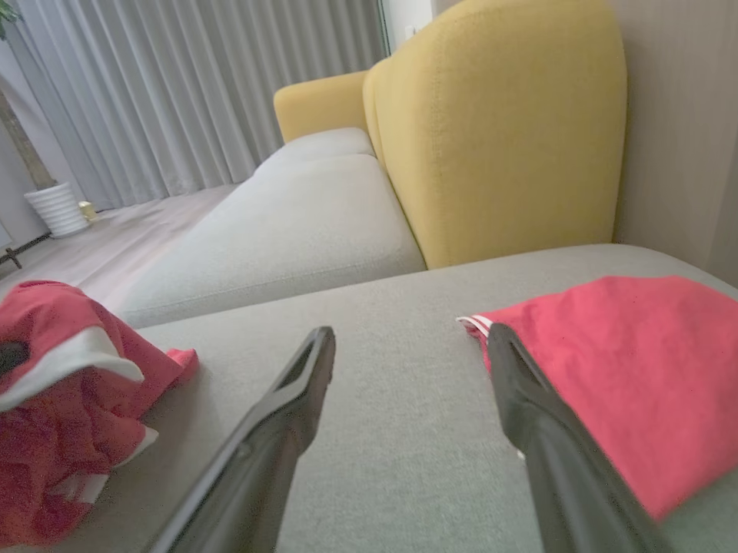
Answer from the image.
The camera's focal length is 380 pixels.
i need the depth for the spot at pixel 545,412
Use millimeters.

About 72 millimeters from the camera.

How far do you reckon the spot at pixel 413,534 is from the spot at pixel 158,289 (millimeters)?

Just about 649 millimeters.

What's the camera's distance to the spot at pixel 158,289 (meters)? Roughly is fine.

Close to 0.70 meters.

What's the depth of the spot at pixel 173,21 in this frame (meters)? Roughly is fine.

Depth: 3.29 meters.

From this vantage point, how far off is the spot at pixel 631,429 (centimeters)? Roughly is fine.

Close to 19 centimeters.

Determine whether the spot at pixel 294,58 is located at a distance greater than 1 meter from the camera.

Yes.

